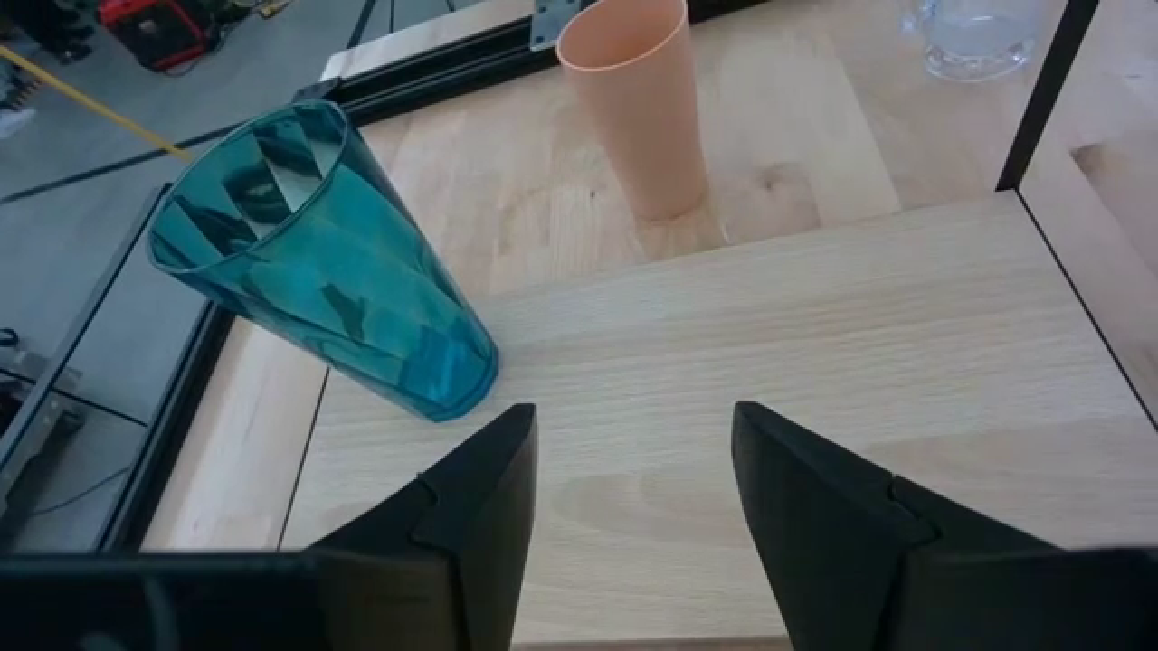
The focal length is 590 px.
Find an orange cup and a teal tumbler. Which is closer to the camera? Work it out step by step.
Orange cup: pixel (625, 42), depth ≈ 36.7 cm
Teal tumbler: pixel (283, 234), depth ≈ 19.7 cm
Depths: 19.7 < 36.7
Closer to the camera: teal tumbler
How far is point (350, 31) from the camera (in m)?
2.966
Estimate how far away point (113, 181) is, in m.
2.863
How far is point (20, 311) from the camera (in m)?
2.422
